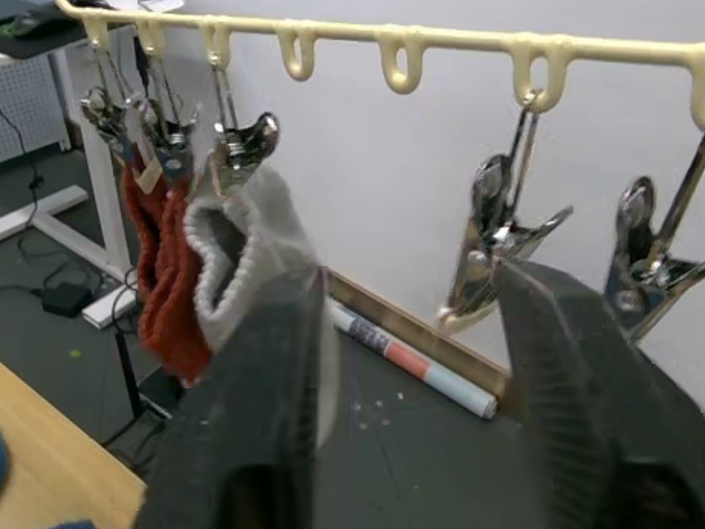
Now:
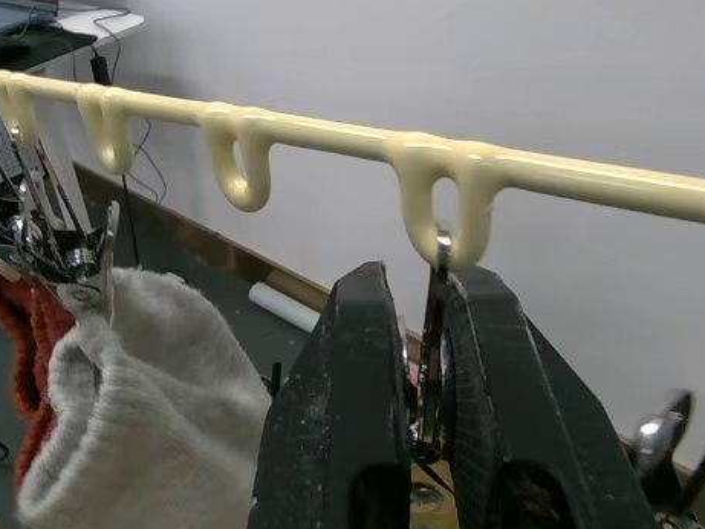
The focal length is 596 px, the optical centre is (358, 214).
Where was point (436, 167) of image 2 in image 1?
moved
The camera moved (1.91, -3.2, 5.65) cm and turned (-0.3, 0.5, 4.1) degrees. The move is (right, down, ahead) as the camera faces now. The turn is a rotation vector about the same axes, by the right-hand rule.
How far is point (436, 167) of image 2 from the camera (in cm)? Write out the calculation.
Match in image 1: it moved, so can't triangulate
Depth by eye ~ 8.6 cm
